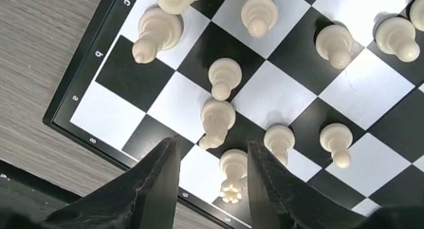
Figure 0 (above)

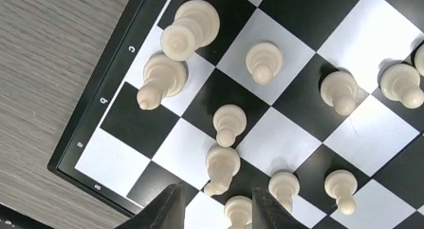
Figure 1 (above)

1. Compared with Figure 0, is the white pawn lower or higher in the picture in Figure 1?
lower
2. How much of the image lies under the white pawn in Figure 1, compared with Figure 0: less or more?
less
